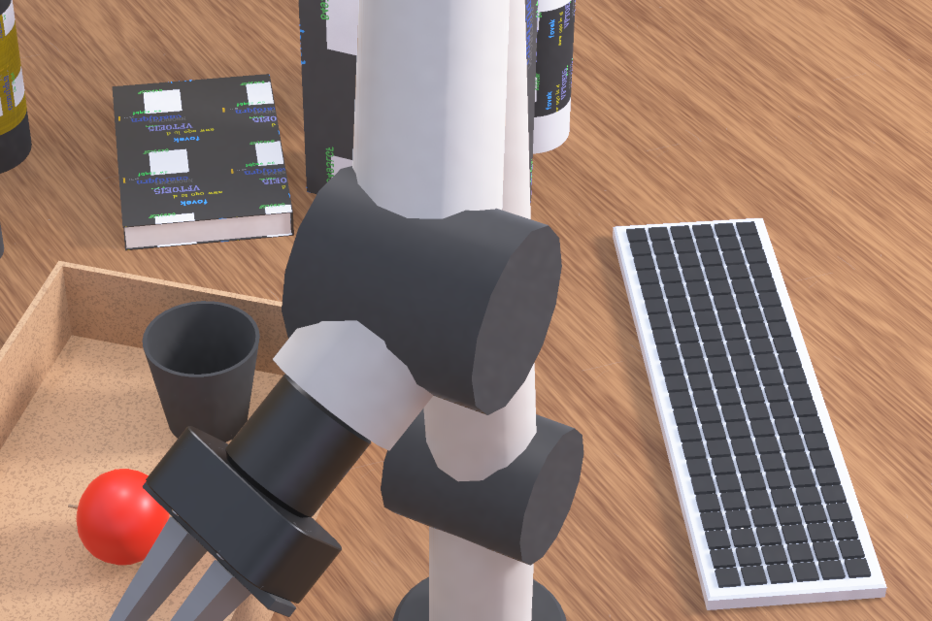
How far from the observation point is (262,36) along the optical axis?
221.2cm

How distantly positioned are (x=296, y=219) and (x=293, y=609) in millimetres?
943

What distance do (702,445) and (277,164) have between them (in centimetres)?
48.7

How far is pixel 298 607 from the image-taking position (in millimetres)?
1646

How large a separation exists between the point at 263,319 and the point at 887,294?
0.53 meters

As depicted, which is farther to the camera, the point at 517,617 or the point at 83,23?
the point at 83,23

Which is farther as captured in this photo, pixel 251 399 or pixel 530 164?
pixel 530 164

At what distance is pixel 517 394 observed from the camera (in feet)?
4.61

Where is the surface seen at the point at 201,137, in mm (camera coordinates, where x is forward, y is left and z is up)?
(2041, 234, 153)

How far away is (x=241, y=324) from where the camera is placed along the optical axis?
5.800ft

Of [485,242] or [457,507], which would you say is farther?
[457,507]

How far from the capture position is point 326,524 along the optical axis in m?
1.71

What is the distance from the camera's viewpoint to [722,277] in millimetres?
1911

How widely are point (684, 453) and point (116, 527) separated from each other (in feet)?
1.42

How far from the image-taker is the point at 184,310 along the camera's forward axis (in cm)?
177.1

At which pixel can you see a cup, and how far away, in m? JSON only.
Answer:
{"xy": [201, 351], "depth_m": 1.793}

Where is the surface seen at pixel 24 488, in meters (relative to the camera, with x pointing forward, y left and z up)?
(1.732, 0.332, -0.134)

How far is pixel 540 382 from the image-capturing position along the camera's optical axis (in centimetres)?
183.4
